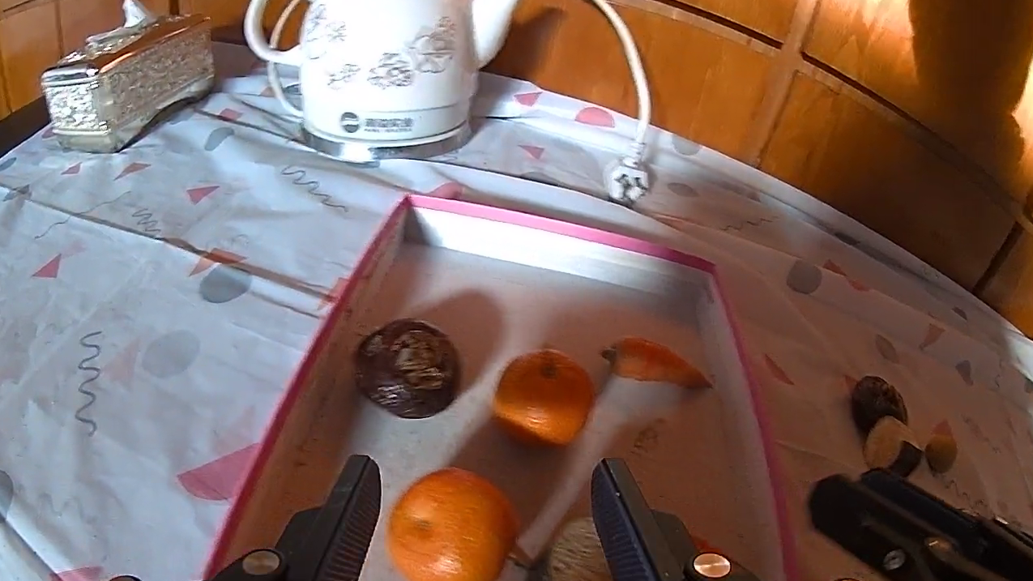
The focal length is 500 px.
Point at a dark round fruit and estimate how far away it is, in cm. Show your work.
Pixel: (407, 368)
Edges: (355, 369), (460, 369)
Size in pixels = 460 − 355 = 105 px
Physical size ≈ 4.2 cm
Depth = focal length × physical size / size in pixels = 500 × 4.2 / 105 = 20.0 cm
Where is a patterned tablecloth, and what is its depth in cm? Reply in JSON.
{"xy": [83, 297], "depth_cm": 22.5}
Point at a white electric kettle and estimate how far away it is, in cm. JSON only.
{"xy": [387, 42], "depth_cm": 30.9}
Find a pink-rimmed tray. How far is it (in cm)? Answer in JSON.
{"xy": [375, 273], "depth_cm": 24.8}
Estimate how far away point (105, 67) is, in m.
0.306
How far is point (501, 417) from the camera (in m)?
0.186
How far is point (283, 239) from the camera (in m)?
0.280
